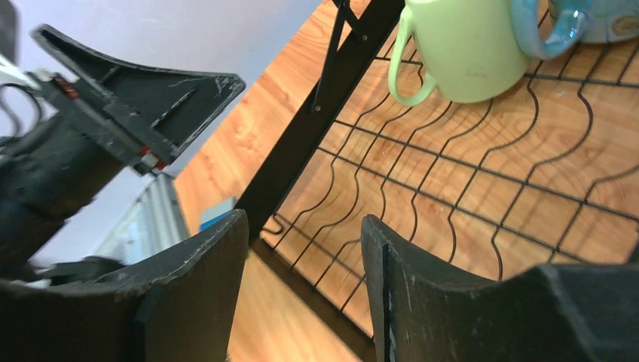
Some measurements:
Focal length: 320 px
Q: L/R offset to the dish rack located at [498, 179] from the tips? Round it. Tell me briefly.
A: Looks like 0.15 m to the right.
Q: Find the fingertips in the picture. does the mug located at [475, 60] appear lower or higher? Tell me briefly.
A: The mug located at [475, 60] is higher in the picture.
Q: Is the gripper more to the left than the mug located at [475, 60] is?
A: Yes
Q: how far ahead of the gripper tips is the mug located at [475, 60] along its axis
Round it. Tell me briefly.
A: It's 0.14 m.
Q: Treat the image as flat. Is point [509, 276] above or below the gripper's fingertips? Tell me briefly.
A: In the image, point [509, 276] is below the gripper's fingertips.
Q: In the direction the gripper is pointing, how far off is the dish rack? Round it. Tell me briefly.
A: Estimated 0.08 m.
